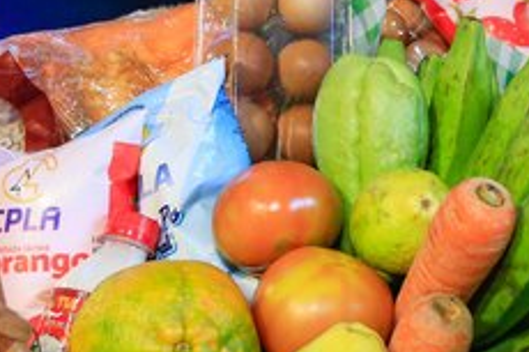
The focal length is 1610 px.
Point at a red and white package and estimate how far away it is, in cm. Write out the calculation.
Position in the image: (56, 205)
Edge pixels: (3, 300), (134, 109)
Size in pixels = √((134 − 3)² + (300 − 109)²) = 232 px
Physical size ≈ 14.8 cm
Distance from the camera = focal length × physical size ÷ size in pixels = 1610 × 14.8 ÷ 232 = 102.7 cm
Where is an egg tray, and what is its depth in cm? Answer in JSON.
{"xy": [270, 47], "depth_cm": 119.2}
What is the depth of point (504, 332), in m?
0.987
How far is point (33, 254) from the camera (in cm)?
101.6
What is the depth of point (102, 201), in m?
1.034
